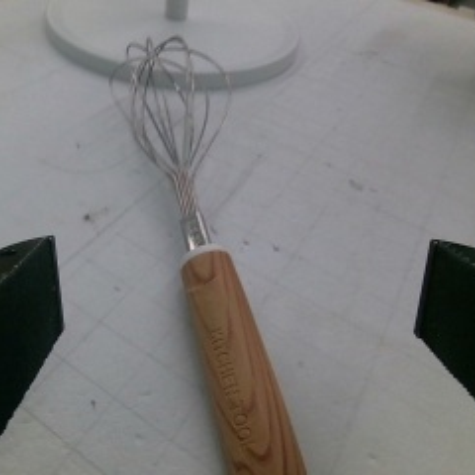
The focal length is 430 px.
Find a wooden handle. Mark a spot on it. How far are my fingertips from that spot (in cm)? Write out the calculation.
Where the fingertips would meet: at (232, 266), depth ≈ 11.4 cm
Wooden handle: at (250, 408), depth ≈ 13.2 cm
Forward = object depth - fingertip depth = 13.2 - 11.4 = 1.8 cm
Right of the fingertips ≈ 0.7 cm
Down from the fingertips ≈ 4.5 cm
Distance = √(forward² + right² + down²) = √(1.8² + 0.7² + 4.5²) = 4.9 cm
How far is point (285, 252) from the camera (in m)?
0.20
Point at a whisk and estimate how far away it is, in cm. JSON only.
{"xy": [169, 107], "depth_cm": 28.1}
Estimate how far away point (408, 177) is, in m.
0.26
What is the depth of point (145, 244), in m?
0.20
